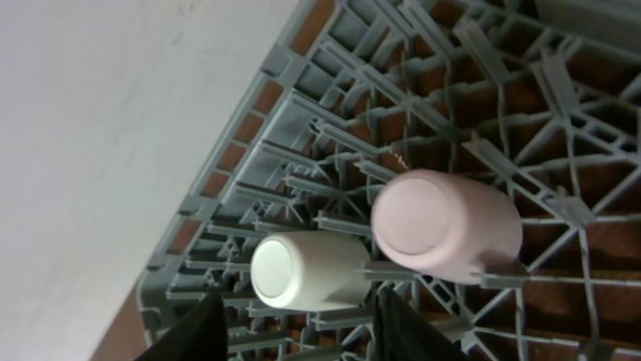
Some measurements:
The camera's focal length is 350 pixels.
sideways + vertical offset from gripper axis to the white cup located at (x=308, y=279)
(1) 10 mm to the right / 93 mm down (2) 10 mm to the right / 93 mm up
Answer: (1) 10 mm to the right / 93 mm down
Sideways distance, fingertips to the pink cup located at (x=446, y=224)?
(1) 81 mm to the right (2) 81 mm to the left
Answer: (1) 81 mm to the right
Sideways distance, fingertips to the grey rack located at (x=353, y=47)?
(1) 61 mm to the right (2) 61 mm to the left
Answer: (1) 61 mm to the right
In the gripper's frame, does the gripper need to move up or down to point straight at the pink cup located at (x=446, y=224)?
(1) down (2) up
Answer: (1) down
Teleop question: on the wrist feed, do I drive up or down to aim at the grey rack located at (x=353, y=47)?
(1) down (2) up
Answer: (2) up
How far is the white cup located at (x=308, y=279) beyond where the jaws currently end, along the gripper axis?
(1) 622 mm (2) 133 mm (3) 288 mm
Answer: (2) 133 mm
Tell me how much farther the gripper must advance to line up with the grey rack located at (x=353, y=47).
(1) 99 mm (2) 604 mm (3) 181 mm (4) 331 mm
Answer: (4) 331 mm
